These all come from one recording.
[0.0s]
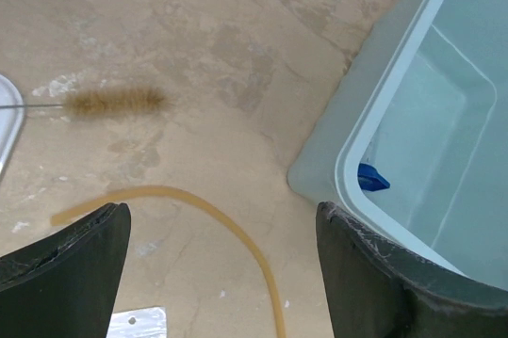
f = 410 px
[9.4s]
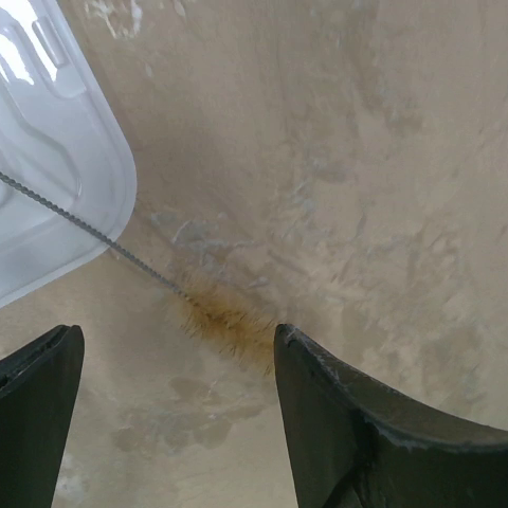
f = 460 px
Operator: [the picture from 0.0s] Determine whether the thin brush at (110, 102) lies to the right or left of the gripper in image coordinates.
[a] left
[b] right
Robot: a
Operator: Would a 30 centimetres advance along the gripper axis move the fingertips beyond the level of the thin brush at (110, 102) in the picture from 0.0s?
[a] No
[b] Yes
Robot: b
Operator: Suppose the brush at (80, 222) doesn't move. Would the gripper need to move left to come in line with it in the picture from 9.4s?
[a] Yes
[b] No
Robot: a
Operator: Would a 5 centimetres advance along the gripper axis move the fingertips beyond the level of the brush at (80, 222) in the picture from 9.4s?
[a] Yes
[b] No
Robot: a
